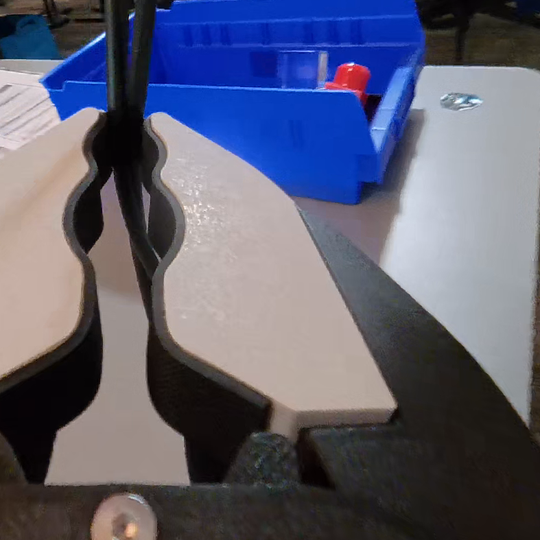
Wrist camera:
The distance between the lens and the point at (x=435, y=236) is 41.4 centimeters.
A straight line from the point at (x=263, y=189) to the point at (x=402, y=9) would be 48.6 centimeters long.
Weighing the point at (x=345, y=266) against the point at (x=402, y=9) for camera distance, the nearer is the point at (x=345, y=266).
The camera sees the point at (x=431, y=286) at a depth of 38.2 centimeters.
The depth of the point at (x=397, y=442) is 7.1 centimeters.
From where the picture was taken, the point at (x=263, y=189) is about 10.0 centimeters away.
The actual distance between the point at (x=435, y=236) and the point at (x=431, y=286) is close to 4.8 centimeters.
